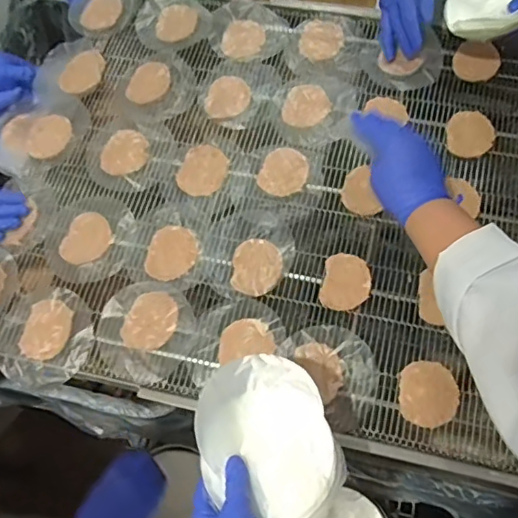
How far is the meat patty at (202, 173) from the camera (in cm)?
72.5
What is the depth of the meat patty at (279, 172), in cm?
71.8
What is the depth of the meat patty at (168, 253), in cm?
68.1
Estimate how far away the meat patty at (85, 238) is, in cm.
69.1
